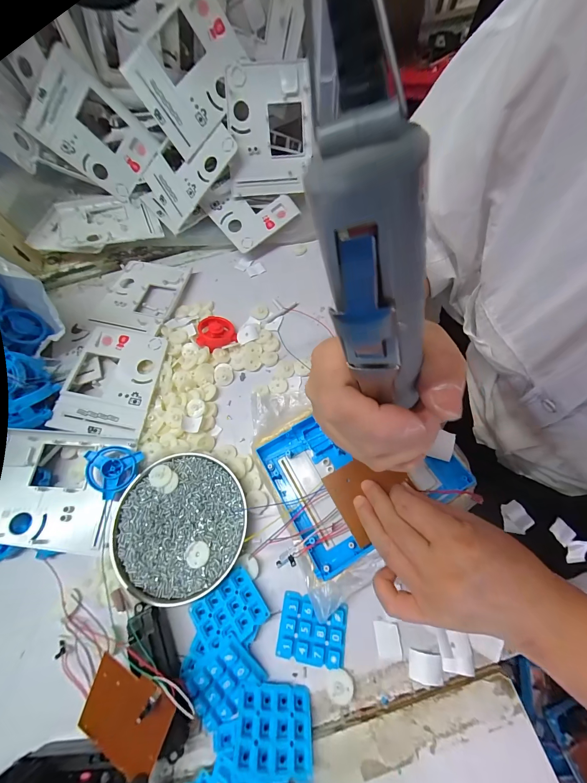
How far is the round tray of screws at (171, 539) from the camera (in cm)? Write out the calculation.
Edge pixels: (180, 453), (180, 606)
Actual span ≈ 15.4 cm
Span in pixels = 606 - 453 = 153 px
Focal length ≈ 300 px
Depth = focal length · actual span / span in pixels = 300 · 15.4 / 153 = 30.2 cm
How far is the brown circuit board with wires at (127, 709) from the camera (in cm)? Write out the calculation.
Edge pixels: (148, 678), (113, 766)
Actual span ≈ 7.2 cm
Span in pixels = √((148 - 113)² + (766 - 678)²) = 95 px
Depth = focal length · actual span / span in pixels = 300 · 7.2 / 95 = 22.7 cm
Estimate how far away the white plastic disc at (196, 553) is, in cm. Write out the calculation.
Edge pixels: (197, 541), (197, 569)
Actual span ≈ 2.7 cm
Span in pixels = 569 - 541 = 28 px
Depth = focal length · actual span / span in pixels = 300 · 2.7 / 28 = 28.9 cm
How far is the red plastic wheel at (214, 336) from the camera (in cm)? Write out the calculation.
Edge pixels: (196, 334), (236, 334)
Actual span ≈ 5.5 cm
Span in pixels = 236 - 196 = 40 px
Depth = focal length · actual span / span in pixels = 300 · 5.5 / 40 = 41.2 cm
